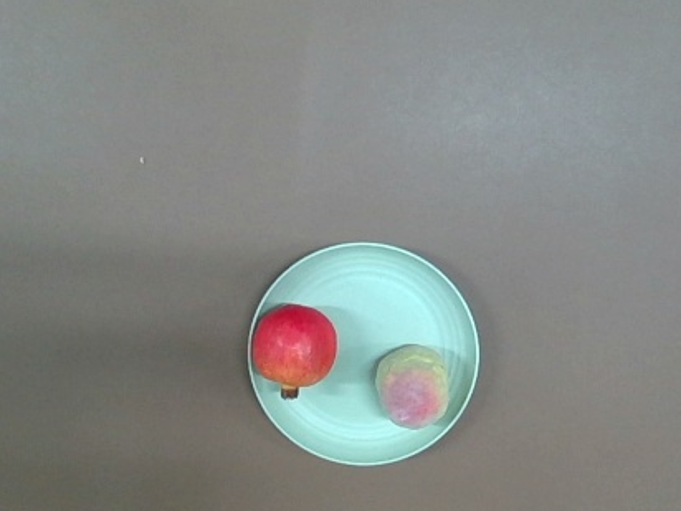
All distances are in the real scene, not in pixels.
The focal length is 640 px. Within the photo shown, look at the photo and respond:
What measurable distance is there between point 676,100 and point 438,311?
0.300 metres

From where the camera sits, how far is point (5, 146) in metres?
0.641

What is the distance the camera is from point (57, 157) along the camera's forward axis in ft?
2.097

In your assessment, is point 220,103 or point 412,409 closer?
point 412,409

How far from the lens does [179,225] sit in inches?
25.10

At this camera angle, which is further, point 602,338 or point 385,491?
point 385,491

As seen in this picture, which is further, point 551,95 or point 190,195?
point 190,195

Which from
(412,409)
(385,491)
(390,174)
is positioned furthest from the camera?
(385,491)

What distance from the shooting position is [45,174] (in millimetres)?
642

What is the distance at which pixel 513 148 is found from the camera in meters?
0.601

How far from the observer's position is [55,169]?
641 millimetres

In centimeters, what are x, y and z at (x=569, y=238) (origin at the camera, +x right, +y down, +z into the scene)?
(22.2, -1.6, 60.6)

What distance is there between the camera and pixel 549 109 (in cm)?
59.4

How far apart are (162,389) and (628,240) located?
0.488 metres

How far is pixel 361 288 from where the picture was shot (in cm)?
62.6

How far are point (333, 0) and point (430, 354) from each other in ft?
1.110

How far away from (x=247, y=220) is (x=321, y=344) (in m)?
0.144

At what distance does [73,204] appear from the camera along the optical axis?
643 millimetres

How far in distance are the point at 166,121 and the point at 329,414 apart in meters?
0.324

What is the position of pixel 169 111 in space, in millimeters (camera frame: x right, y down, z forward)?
(-159, -134, 626)

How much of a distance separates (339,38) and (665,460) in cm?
53.3

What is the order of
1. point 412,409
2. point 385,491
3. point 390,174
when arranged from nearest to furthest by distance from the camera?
1. point 412,409
2. point 390,174
3. point 385,491

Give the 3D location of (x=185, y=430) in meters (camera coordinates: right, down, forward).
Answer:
(-0.158, 0.181, 0.663)
